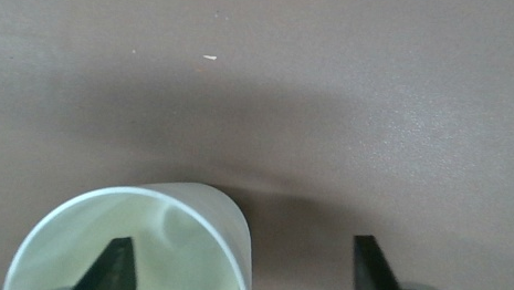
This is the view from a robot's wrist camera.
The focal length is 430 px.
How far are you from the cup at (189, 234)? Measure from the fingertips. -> 52mm
